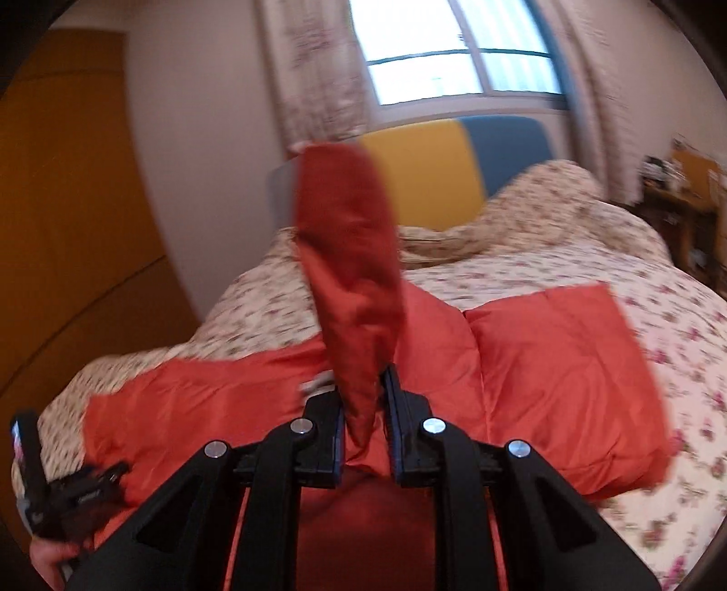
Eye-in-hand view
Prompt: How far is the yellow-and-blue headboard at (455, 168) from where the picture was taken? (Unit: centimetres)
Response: 84.7 centimetres

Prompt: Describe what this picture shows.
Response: Black gripper jaws are in front of a red piece of fabric, part of it raised up, on a bed with floral bedding in a bedroom.

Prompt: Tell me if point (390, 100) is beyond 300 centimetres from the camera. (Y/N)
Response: N

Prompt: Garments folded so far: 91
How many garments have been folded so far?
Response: 91 garments

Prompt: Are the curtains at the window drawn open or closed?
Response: Drawn open

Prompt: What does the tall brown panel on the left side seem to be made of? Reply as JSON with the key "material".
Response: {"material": "wood"}

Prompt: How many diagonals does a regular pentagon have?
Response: A regular pentagon has five diagonals.

